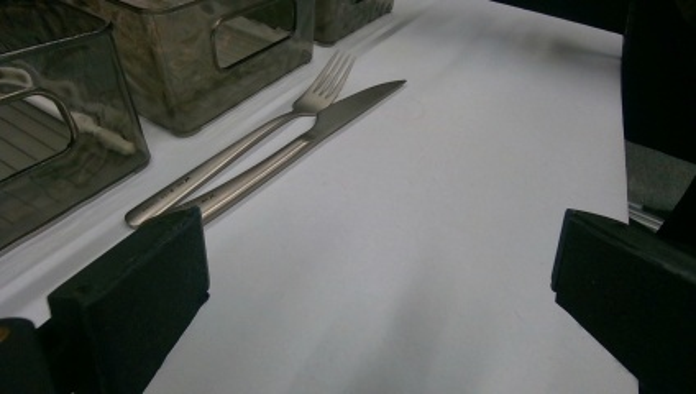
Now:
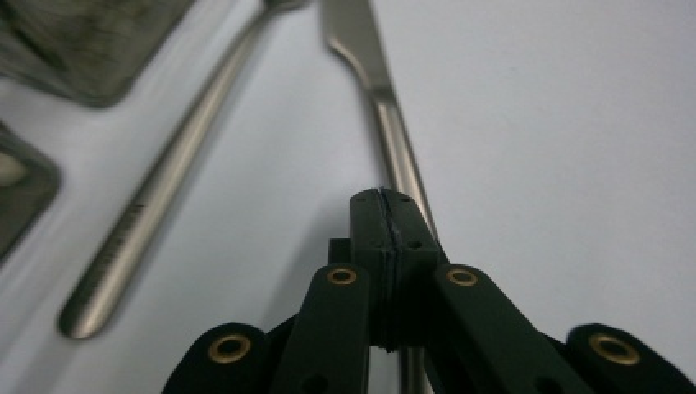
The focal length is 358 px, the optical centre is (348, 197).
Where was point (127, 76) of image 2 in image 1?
[199, 124]
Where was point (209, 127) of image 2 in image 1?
[233, 153]
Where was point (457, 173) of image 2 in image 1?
[366, 198]
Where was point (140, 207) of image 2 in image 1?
[188, 178]
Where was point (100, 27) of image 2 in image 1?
[197, 97]
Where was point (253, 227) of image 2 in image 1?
[239, 199]
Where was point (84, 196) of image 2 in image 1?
[158, 170]
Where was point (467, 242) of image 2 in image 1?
[360, 231]
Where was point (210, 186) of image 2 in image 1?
[224, 178]
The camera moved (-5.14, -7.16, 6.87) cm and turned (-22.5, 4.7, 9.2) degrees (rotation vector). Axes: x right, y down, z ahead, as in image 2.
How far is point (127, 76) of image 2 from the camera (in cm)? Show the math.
In image 1: (199, 124)
Lens distortion: small
With the camera's turn undone = (199, 124) rotated by (22.5, -4.7, -9.2) degrees = (109, -16)
Parallax in y = -16 − 76 = -92 px
Pixels from centre = -16 − 197 = -213 px
Depth = (focal length × move down − pixels from centre × move ahead) / parallax = (358 × (-7.16) − (-213) × 6.87) / (-92) = (-2563.28 − (-1463.31)) / (-92) = -1099.97 / (-92) = 12.0 cm
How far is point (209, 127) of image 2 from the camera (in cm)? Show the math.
In image 1: (233, 153)
Lens distortion: small
With the camera's turn undone = (233, 153) rotated by (22.5, -4.7, -9.2) degrees = (163, 17)
Parallax in y = 17 − 127 = -110 px
Pixels from centre = 17 − 197 = -180 px
Depth = (focal length × move down − pixels from centre × move ahead) / parallax = (358 × (-7.16) − (-180) × 6.87) / (-110) = (-2563.28 − (-1236.6)) / (-110) = -1326.68 / (-110) = 12.1 cm
